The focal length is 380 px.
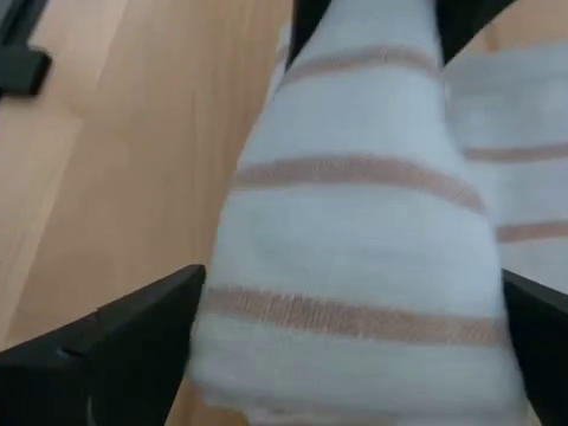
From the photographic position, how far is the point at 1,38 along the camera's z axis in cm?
20.2

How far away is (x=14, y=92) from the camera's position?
18.2cm

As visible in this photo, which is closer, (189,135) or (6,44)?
(189,135)

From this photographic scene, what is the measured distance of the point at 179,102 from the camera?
17.2 cm

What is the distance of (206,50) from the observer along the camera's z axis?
0.602 ft

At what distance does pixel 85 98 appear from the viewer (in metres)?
0.18

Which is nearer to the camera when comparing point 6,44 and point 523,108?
point 523,108

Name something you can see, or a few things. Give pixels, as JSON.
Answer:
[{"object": "cloth", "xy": [360, 237]}]

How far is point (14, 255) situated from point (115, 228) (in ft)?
0.12

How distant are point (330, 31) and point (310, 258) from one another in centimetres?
6.1

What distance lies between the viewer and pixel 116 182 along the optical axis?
15.8 cm

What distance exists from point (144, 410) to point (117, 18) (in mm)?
192

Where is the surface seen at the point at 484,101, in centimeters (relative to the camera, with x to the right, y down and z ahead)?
(8.5, -4.7, 15.5)

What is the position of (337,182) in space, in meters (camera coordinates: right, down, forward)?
(0.012, -0.007, 0.083)

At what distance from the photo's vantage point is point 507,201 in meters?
0.14

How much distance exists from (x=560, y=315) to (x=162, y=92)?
168 mm

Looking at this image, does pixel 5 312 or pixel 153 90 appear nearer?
pixel 5 312

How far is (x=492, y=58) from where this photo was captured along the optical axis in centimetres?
16.2
